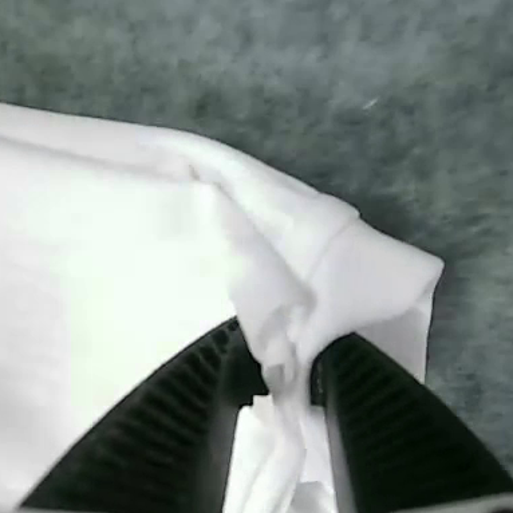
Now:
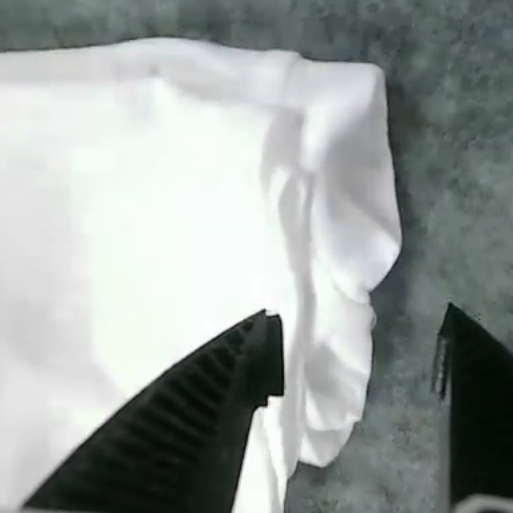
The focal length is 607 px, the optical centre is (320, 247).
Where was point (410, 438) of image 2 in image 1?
hidden
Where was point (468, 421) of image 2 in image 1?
on the gripper
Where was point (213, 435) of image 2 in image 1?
on the gripper
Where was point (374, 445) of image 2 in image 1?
hidden
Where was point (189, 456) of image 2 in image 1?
on the gripper
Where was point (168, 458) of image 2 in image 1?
on the gripper
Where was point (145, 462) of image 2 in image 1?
on the gripper
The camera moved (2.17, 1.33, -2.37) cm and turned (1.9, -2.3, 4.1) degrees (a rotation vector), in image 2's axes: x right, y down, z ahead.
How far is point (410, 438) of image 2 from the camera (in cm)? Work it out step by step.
In image 1: hidden, so can't triangulate
Estimated depth ≈ 19.7 cm
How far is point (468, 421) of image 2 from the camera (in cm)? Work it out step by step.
In image 1: it moves with the camera, so can't triangulate
Estimated depth ≈ 9.6 cm
